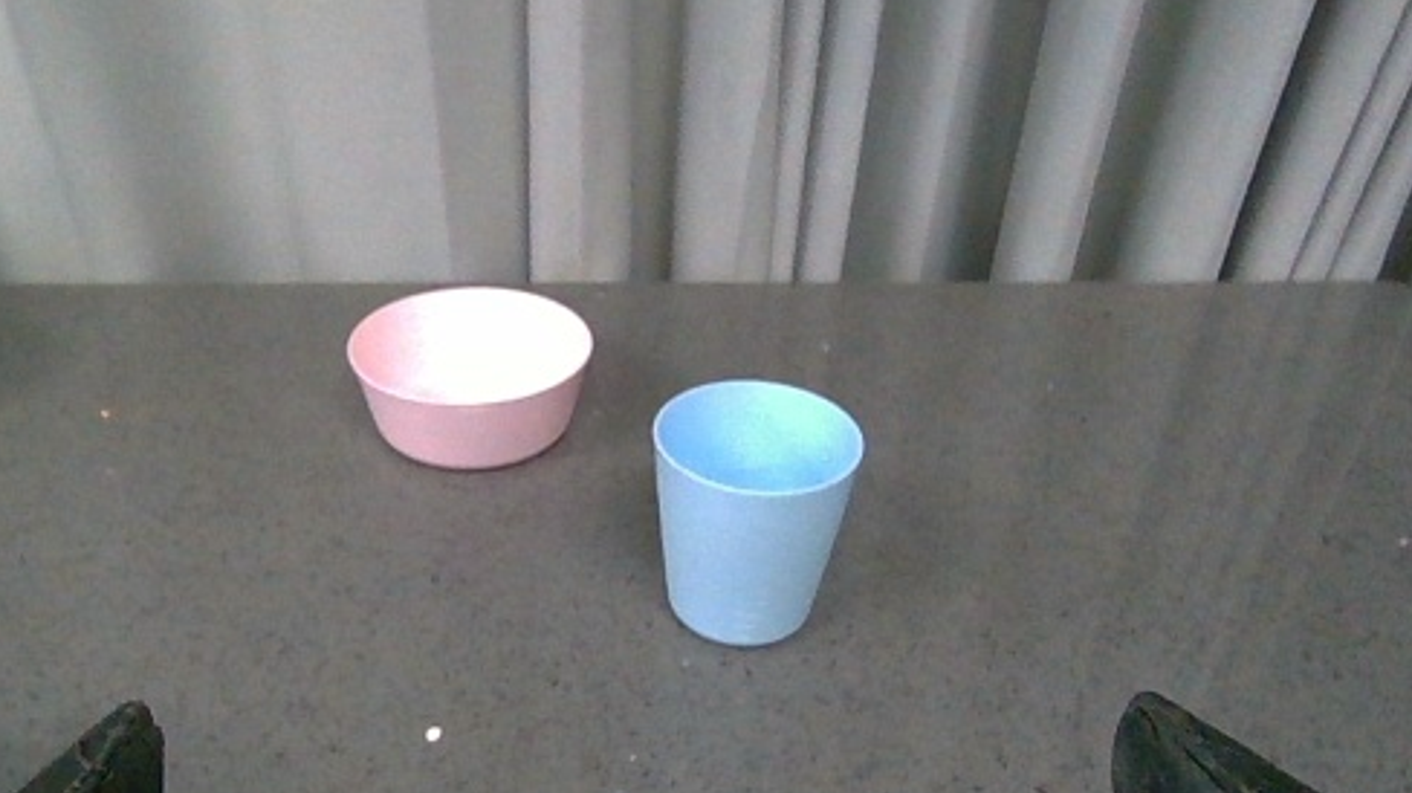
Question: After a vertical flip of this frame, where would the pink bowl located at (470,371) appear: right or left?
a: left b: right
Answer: a

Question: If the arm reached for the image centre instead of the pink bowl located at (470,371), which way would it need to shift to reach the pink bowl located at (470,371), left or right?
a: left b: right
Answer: a

